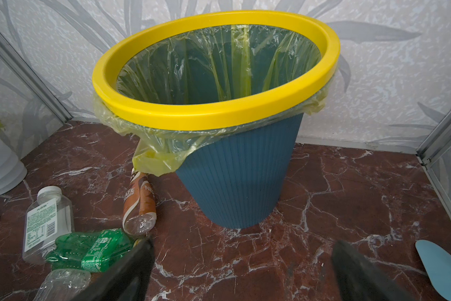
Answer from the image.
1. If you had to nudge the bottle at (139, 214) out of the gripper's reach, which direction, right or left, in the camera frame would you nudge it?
left
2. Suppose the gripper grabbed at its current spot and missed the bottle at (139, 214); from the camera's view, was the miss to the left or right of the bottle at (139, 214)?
right
